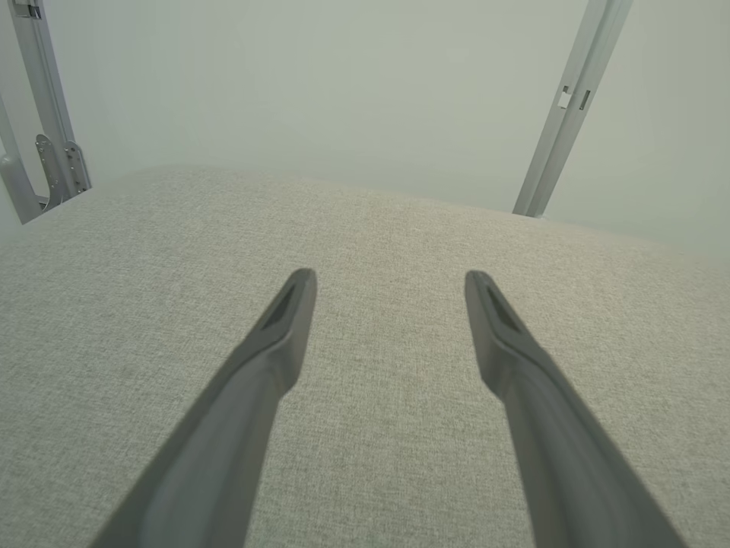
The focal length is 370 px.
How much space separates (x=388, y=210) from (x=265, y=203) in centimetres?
13.5

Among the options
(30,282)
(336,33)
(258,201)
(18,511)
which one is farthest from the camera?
(336,33)

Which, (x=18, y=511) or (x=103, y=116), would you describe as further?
(x=103, y=116)

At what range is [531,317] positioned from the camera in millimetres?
287

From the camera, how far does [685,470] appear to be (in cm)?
20.1

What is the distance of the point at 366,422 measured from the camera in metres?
0.21

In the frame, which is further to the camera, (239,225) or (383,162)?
(383,162)

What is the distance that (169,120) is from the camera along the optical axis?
75.8cm

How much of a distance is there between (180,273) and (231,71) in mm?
568

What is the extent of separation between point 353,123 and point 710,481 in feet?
2.31

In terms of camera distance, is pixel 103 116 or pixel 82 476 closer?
pixel 82 476

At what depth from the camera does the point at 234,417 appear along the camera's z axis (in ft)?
0.21

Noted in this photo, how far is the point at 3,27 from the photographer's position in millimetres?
638

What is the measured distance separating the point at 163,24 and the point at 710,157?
107.7 cm

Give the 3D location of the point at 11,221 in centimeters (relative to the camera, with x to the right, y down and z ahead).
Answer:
(-70.2, -10.5, 72.7)

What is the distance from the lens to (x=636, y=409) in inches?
9.02

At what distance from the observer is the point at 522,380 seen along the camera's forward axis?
7.2 cm

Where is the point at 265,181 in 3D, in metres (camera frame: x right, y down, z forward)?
(-0.122, -0.114, 0.457)

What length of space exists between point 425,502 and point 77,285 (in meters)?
0.27

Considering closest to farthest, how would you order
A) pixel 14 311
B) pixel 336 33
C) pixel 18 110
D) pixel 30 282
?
pixel 14 311
pixel 30 282
pixel 336 33
pixel 18 110

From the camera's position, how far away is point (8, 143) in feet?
2.26

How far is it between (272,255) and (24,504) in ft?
0.68

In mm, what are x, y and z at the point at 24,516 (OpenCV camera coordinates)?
(-151, 108, 162)
